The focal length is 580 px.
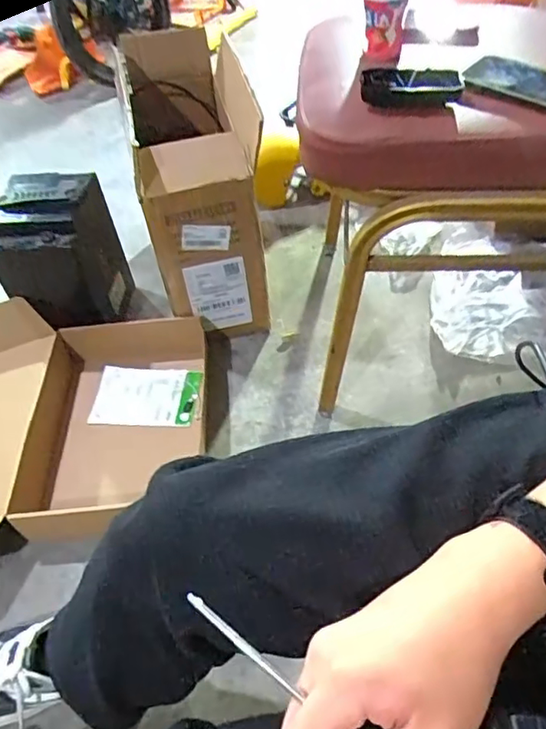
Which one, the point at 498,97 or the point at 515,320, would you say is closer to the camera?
the point at 498,97

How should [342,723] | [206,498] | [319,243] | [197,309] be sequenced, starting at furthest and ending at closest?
1. [319,243]
2. [197,309]
3. [206,498]
4. [342,723]

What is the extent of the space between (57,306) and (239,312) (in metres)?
0.33

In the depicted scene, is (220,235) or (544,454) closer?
(544,454)

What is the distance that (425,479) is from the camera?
1.104 feet

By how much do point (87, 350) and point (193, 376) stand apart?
20.6 cm

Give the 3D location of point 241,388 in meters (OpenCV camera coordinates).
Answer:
(-0.056, 0.043, 1.028)

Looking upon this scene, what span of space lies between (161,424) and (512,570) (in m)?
0.81

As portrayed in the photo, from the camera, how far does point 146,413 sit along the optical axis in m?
1.02

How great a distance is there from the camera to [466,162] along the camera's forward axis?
0.67 metres

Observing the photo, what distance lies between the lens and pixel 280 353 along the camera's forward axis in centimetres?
108.7

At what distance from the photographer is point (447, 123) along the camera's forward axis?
654 millimetres

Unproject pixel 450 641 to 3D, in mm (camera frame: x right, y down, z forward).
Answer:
(76, 119, 247)

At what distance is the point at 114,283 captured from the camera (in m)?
1.07

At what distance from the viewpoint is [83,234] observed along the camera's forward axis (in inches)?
37.24

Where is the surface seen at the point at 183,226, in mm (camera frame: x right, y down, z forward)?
(-137, -211, 883)

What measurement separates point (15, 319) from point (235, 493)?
2.734 ft

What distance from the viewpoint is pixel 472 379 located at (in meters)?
1.01

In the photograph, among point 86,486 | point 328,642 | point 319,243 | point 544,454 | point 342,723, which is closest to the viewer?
point 342,723

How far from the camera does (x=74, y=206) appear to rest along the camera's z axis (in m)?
0.92

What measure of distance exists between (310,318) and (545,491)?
34.81 inches

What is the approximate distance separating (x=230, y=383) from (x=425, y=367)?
1.162 feet

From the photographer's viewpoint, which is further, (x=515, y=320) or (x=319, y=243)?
(x=319, y=243)
